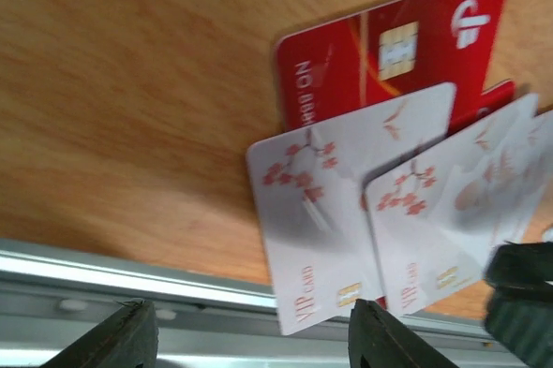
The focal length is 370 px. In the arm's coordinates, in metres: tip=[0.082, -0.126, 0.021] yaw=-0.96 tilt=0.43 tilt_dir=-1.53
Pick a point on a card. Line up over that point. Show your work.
Card: pixel (310, 173)
Spot straight below the gripper: (233, 273)
Gap right in the image ≈ 0.020 m
Gap up in the image ≈ 0.032 m
Image right, in the arm's axes = (cos(yaw), sin(yaw)) = (cos(-0.96), sin(-0.96)) = (0.574, -0.819)
Image up, in the arm's axes = (-sin(yaw), cos(yaw)) = (0.819, 0.574)
Move = gap right · image right + gap up · image up = 0.020 · (0.574, -0.819) + 0.032 · (0.819, 0.574) = (0.038, 0.002) m
Goal = tip + move = (0.082, -0.126) + (0.038, 0.002) = (0.120, -0.124) m
Distance to move = √(0.038² + 0.002²) = 0.038 m
Lined up to begin with (within 0.02 m)? 0.038 ≥ 0.02, so no
